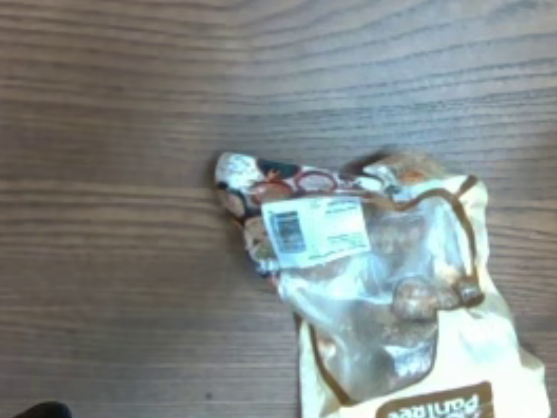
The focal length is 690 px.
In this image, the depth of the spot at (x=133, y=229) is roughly 39 cm.
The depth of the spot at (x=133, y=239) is 39 cm.
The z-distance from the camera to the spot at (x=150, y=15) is 38 cm.
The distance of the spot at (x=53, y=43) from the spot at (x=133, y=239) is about 11 cm.
